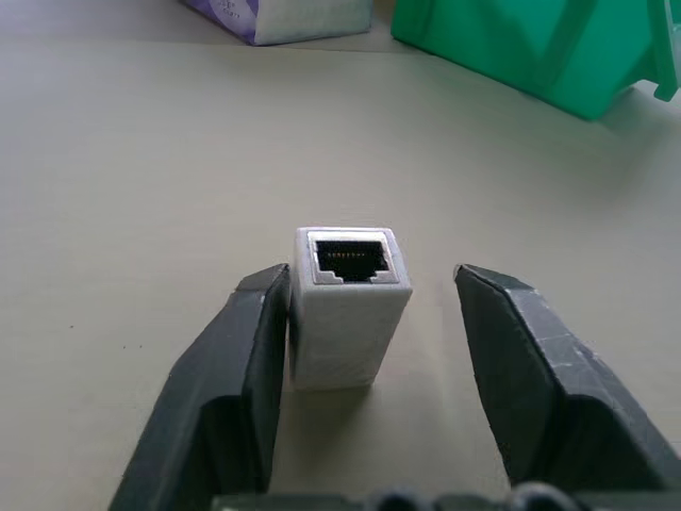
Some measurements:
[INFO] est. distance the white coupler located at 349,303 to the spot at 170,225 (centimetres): 6.7
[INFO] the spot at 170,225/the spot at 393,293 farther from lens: spot at 170,225
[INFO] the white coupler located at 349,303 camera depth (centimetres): 8.3
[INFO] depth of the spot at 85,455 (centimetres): 7.7
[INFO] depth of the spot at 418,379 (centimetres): 9.8
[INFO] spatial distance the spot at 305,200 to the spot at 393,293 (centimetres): 6.6
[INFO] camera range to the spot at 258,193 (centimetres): 13.9
